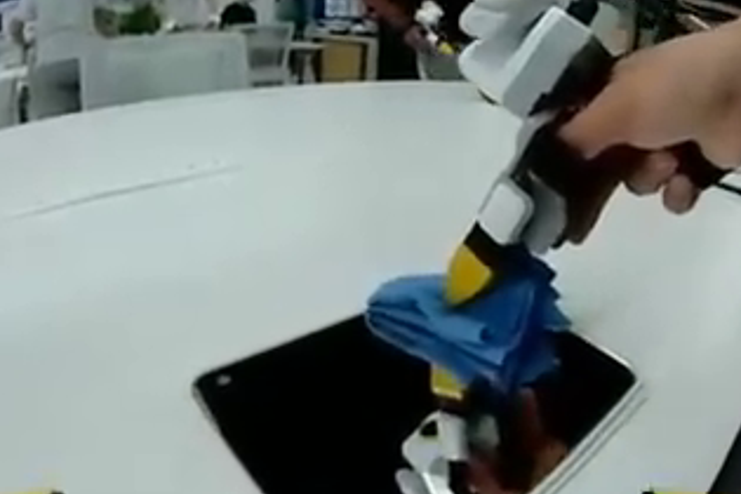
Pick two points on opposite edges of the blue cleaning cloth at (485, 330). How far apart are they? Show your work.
Actual size ≈ 11.1 cm
Edges: (394, 345), (566, 318)
Size in pixels = √((566 − 394)² + (345 − 318)²) = 174 px
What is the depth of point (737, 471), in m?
0.22
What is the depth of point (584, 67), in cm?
21.2
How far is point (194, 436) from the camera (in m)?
0.25
